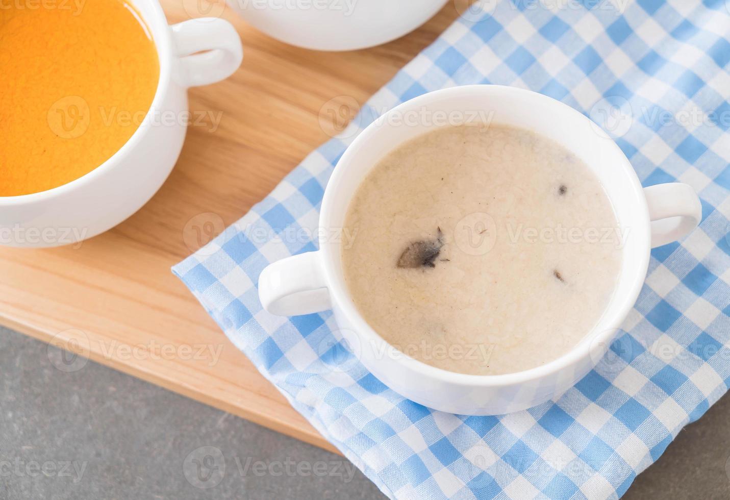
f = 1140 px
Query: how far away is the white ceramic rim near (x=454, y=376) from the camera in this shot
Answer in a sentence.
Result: It's 38.8 centimeters away.
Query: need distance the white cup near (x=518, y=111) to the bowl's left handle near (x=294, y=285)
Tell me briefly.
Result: ~11.0 centimeters
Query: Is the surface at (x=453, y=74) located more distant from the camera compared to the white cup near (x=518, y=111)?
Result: Yes.
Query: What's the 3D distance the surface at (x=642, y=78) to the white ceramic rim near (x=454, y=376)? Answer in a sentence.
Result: That's roughly 18.8 centimeters.
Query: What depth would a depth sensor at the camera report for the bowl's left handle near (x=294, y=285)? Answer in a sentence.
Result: The depth is 40.4 centimeters.
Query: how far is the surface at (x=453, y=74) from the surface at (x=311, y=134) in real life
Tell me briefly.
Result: 6.8 centimeters or so.
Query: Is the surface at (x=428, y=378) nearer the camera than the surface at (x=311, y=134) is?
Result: Yes.
